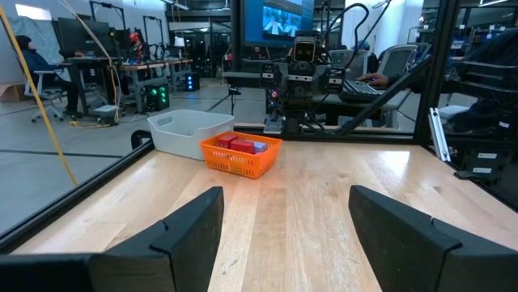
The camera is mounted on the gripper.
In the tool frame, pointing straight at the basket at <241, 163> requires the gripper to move down.
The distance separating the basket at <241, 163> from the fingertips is 42 centimetres.
